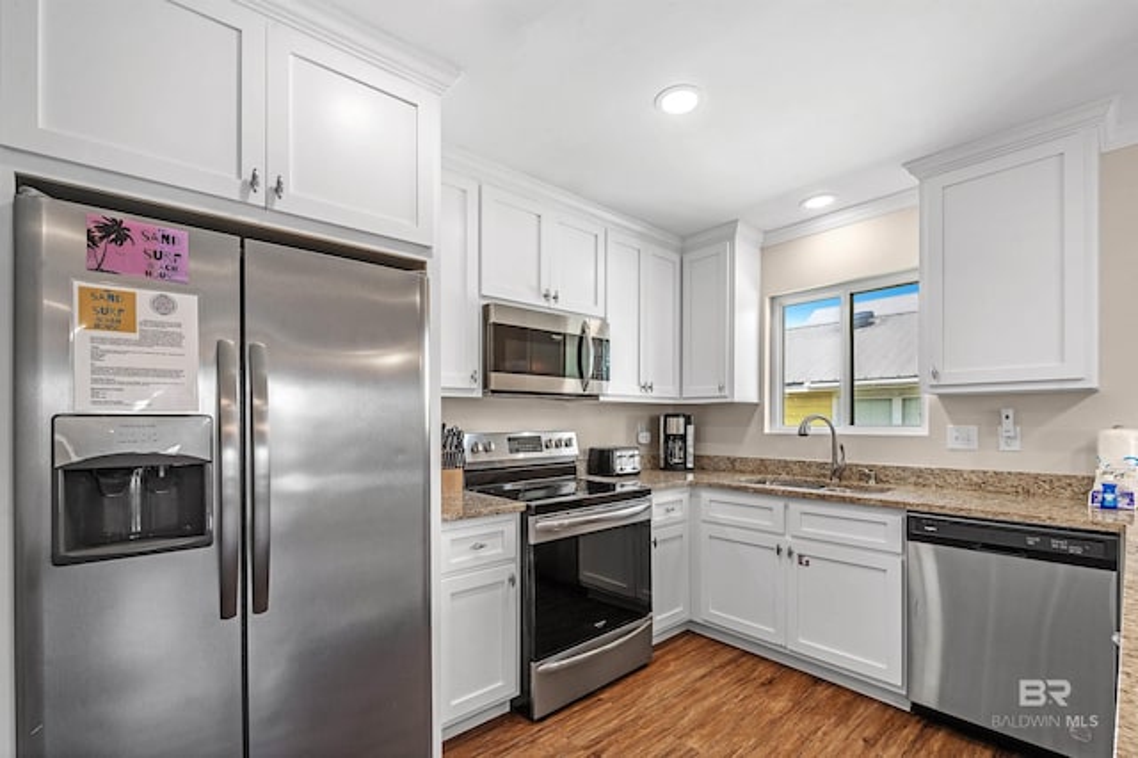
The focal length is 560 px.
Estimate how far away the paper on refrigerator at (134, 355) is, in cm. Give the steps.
Edge pixels: (134, 288), (134, 412)
True size ≈ 27.9 cm
Apparent size = 412 − 288 = 124 px
Depth = focal length × true size / apparent size = 560 × 27.9 / 124 = 126.0 cm
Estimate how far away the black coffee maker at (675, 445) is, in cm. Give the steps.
Edge pixels: (677, 412), (677, 471)
True size ≈ 38.7 cm
Apparent size = 471 − 412 = 59 px
Depth = focal length × true size / apparent size = 560 × 38.7 / 59 = 367.3 cm
